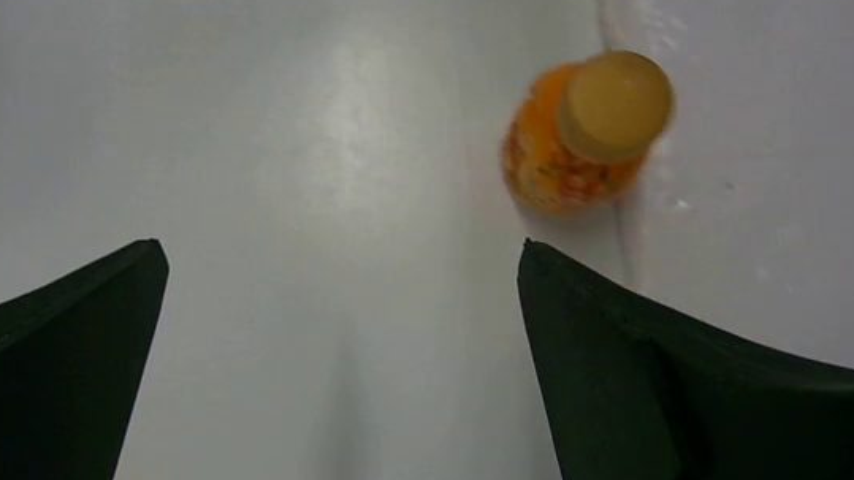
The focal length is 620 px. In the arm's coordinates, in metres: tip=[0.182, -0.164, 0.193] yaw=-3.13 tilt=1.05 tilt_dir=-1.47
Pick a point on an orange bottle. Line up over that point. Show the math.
Orange bottle: pixel (577, 141)
Spot straight below the gripper: (406, 276)
Error right in the image ≈ 0.075 m
Error up in the image ≈ 0.048 m
Image right, in the arm's axes = (cos(yaw), sin(yaw)) = (cos(-3.13), sin(-3.13)) = (-1.000, -0.012)
Image up, in the arm's axes = (-sin(yaw), cos(yaw)) = (0.012, -1.000)
Move = error right · image right + error up · image up = 0.075 · (-1.000, -0.012) + 0.048 · (0.012, -1.000) = (-0.074, -0.049) m
New position = tip + move = (0.182, -0.164) + (-0.074, -0.049) = (0.108, -0.213) m
Length of the move = √((-0.074)² + (-0.049)²) = 0.089 m
Lined up before moving (within 0.02 m)? 0.089 ≥ 0.02, so no
